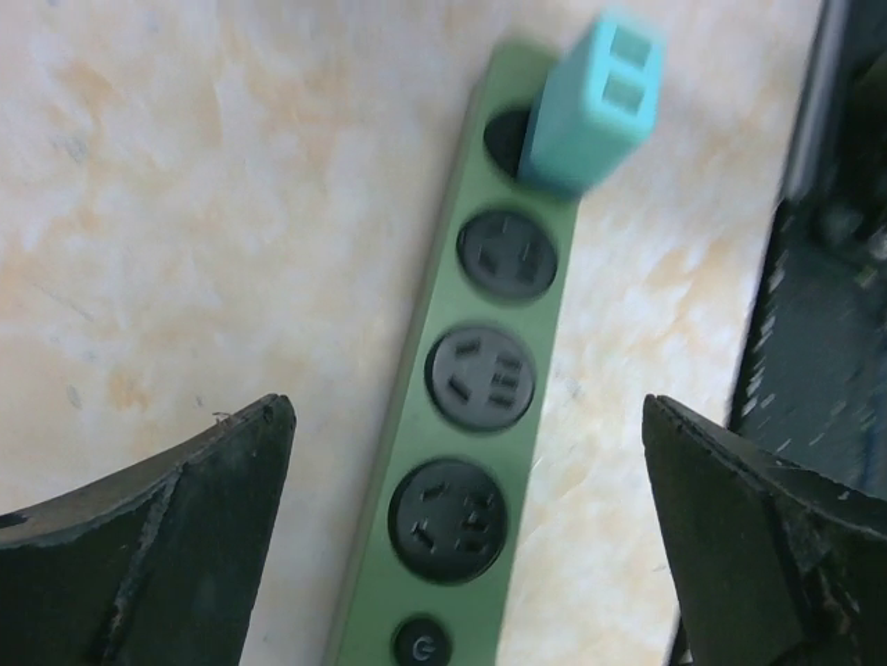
Query: After a quarter turn clockwise of the image, which of the pale green USB plug adapter or the green power strip lies closer to the left edge?
Result: the green power strip
Query: If you reflected this image in a mirror held along its bottom edge, would the reflection show the green power strip to the right or left of the pale green USB plug adapter?
Result: left
Query: With pixel x increasing to the right, is the image centre's x minus the pale green USB plug adapter's x-coordinate negative or positive?
Result: negative
